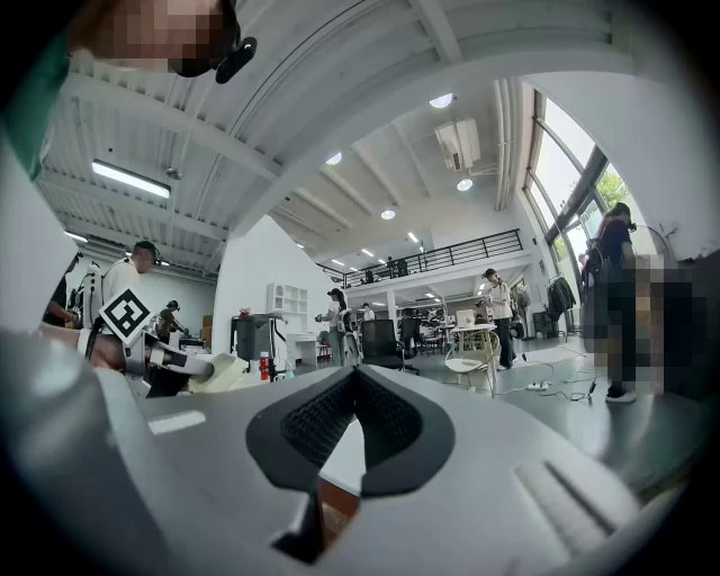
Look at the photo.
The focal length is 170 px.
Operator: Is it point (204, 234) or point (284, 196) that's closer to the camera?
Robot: point (284, 196)
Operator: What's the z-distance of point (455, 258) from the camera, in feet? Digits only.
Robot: 17.6
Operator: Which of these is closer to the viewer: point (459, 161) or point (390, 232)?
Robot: point (459, 161)
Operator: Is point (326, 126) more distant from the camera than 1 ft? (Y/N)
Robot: Y
